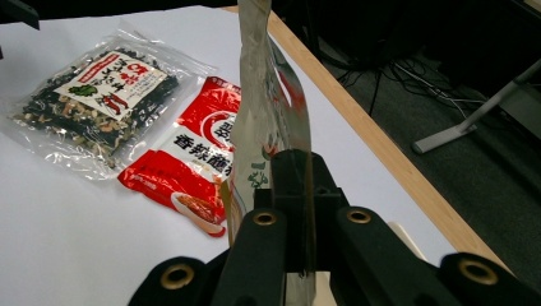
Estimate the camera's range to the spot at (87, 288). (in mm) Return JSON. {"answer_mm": 280}
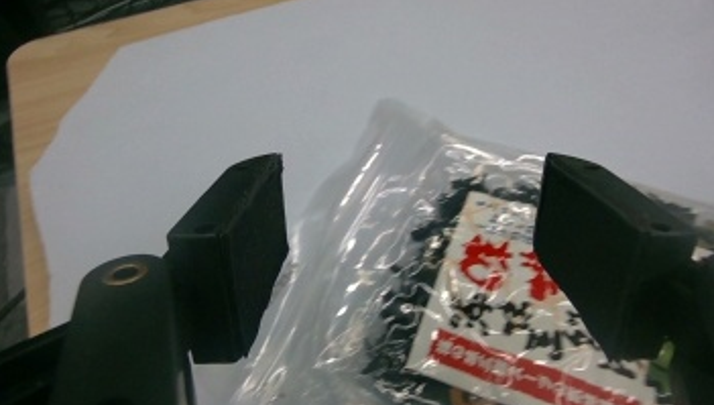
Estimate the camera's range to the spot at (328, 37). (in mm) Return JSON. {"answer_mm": 340}
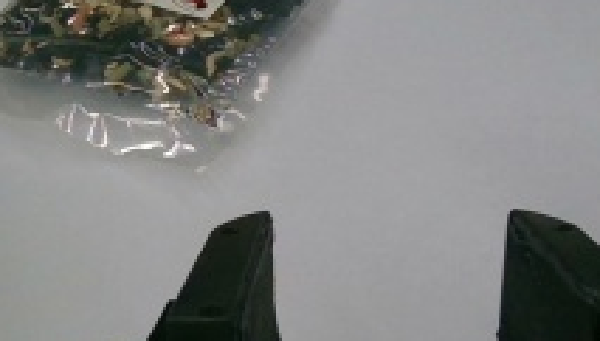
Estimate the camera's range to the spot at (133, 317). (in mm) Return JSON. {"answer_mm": 220}
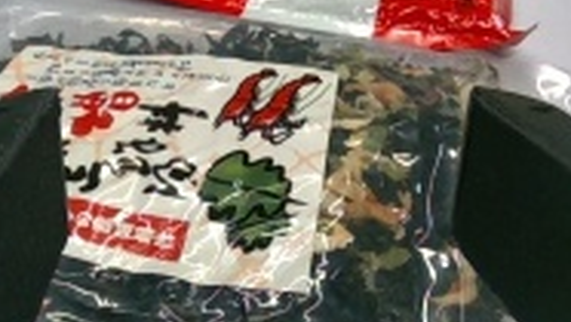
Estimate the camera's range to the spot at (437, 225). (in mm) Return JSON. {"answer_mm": 196}
